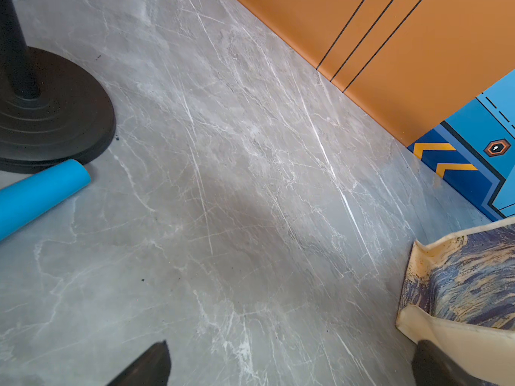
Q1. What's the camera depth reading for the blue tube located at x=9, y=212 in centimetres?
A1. 17.1

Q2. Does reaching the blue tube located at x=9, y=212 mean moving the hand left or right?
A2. left

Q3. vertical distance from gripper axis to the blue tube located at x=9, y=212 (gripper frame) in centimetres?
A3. up 1.0

